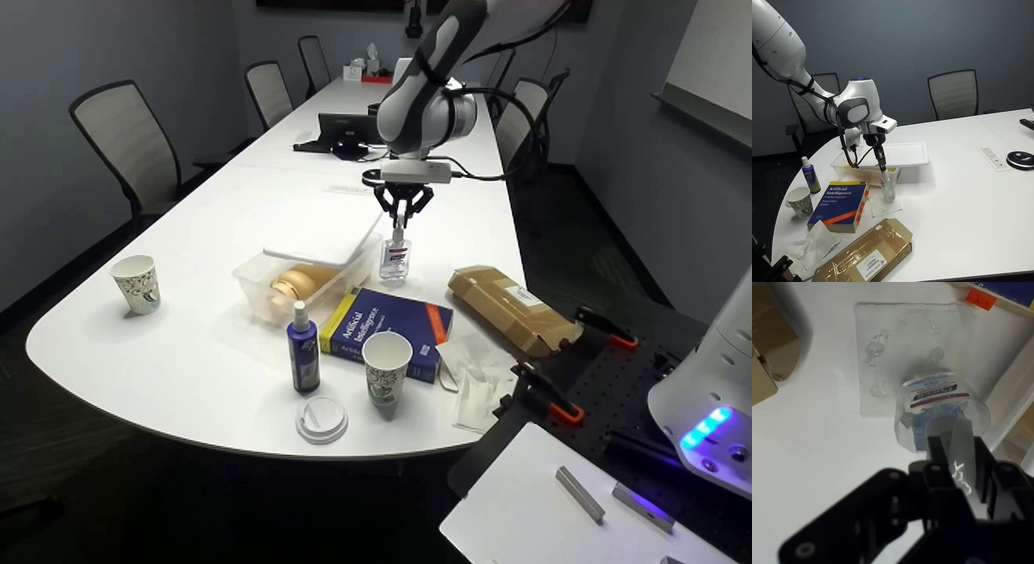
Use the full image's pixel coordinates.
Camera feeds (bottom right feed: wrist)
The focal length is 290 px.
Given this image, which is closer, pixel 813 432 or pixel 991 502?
pixel 991 502

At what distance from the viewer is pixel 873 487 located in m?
0.112

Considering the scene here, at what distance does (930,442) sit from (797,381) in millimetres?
217

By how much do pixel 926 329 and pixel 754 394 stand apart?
0.183 metres

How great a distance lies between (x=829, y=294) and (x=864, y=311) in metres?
0.036

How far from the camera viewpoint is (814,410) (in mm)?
340

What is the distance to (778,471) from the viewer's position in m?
0.375

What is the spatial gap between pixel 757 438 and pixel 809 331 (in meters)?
0.148

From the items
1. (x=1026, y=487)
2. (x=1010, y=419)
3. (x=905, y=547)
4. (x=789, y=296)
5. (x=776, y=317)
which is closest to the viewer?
(x=1026, y=487)

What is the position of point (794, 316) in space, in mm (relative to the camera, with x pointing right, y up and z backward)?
(-99, 108, -294)

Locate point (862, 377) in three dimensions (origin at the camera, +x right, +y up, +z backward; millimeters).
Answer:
(-34, 51, -323)

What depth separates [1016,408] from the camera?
0.724 feet

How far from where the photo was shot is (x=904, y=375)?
1.053 feet

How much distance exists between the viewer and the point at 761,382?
10.59 inches

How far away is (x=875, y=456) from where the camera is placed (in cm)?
36.6

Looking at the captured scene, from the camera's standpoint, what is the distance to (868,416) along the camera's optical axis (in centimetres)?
34.3

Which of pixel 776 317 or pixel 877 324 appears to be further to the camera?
pixel 877 324
